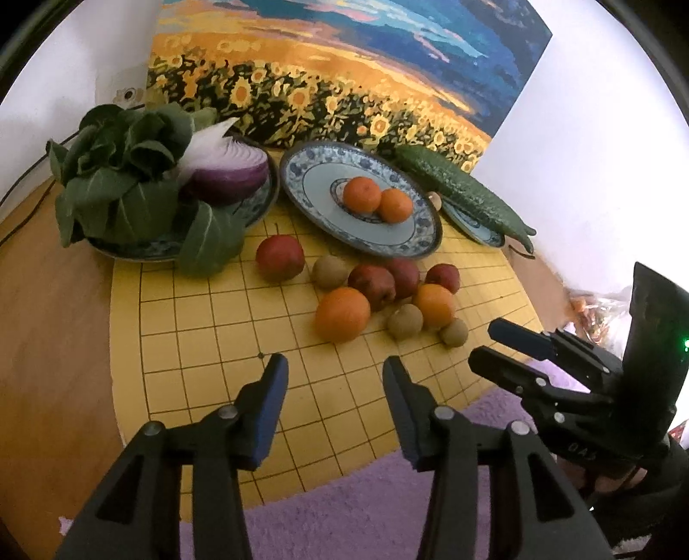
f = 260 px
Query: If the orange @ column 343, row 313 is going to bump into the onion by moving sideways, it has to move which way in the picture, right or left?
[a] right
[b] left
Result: [b] left
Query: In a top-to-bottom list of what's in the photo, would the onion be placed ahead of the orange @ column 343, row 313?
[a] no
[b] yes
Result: [b] yes
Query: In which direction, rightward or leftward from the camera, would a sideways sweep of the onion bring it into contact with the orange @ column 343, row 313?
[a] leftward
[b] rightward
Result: [b] rightward
